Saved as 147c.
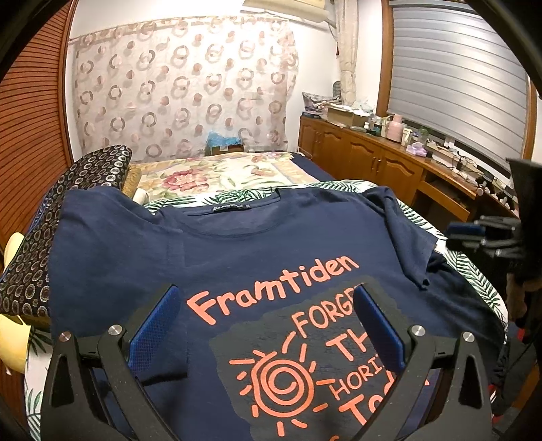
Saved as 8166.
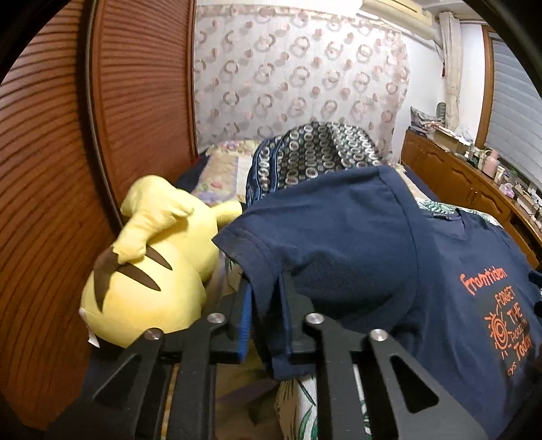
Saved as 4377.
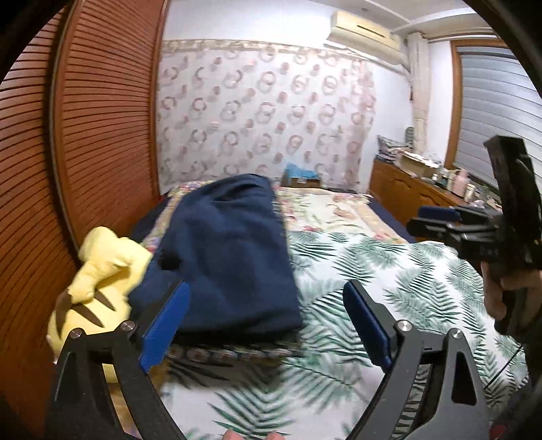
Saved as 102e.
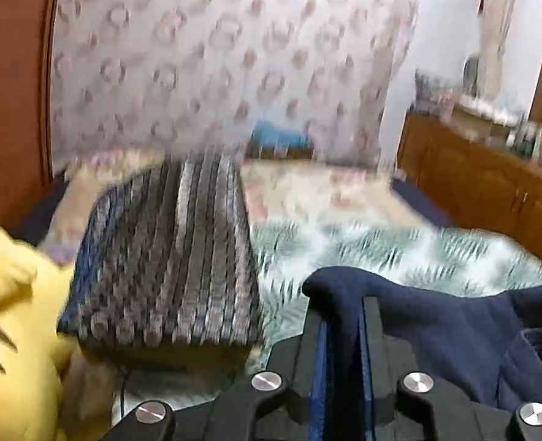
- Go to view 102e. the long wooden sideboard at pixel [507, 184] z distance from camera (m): 1.575
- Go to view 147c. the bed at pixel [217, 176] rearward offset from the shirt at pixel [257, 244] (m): 0.840
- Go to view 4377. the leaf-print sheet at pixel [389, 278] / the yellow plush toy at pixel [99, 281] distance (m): 0.556
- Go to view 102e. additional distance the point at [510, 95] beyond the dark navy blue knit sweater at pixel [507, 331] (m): 1.758
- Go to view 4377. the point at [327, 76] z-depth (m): 1.593
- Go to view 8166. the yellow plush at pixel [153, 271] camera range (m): 0.299
